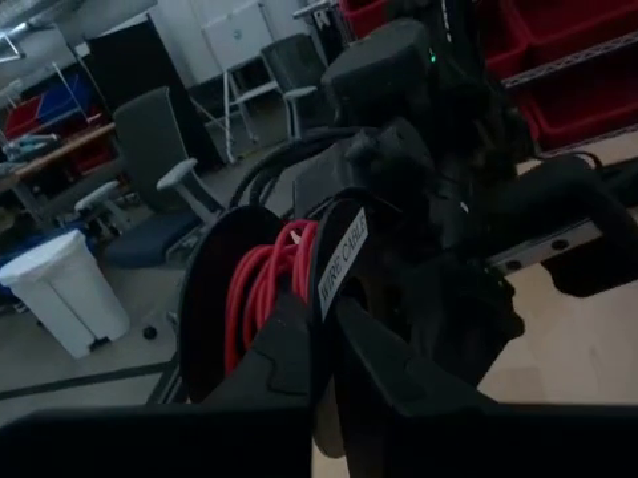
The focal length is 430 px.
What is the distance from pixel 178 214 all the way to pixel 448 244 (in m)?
2.072

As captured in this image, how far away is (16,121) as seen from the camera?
446.3 cm

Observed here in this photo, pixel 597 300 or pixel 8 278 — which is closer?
pixel 597 300

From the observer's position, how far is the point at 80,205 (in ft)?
7.021

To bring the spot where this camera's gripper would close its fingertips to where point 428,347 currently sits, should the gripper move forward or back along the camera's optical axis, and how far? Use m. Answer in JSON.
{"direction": "forward", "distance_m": 0.070}

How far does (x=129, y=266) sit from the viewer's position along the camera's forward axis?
198.4 cm

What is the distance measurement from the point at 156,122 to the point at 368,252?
2.103 metres

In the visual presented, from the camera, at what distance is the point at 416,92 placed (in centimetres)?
24.3

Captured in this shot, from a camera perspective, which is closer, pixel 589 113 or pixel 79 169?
pixel 589 113

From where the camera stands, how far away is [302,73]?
320.4 centimetres

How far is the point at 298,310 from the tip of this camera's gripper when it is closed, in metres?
0.018

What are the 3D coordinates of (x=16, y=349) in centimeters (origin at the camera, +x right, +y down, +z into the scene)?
(-205.0, 75.3, 274.5)

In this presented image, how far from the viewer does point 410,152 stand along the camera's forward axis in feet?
0.680

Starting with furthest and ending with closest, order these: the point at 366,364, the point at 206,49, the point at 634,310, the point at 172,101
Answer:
the point at 206,49 → the point at 172,101 → the point at 634,310 → the point at 366,364

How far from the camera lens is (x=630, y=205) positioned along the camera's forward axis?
1.540ft

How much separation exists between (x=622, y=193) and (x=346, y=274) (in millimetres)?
472

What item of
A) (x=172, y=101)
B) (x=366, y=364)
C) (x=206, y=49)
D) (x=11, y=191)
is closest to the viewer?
(x=366, y=364)

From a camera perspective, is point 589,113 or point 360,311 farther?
point 589,113

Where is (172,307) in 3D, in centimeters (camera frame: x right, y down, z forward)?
(-86.3, 40.2, 246.2)

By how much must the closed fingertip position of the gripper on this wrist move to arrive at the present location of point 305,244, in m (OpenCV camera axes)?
(-0.006, -0.018, 0.006)

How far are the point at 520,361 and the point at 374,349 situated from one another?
331 millimetres

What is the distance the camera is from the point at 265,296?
0.386 ft

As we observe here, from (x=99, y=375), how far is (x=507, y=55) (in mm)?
2374

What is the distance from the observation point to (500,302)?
0.645 feet

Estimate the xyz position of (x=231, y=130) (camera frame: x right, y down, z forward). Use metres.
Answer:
(-1.062, -1.311, 5.158)

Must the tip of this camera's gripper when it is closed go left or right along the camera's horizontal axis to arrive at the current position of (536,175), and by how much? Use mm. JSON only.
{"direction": "right", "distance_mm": 88}

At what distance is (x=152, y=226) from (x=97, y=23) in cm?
396.9
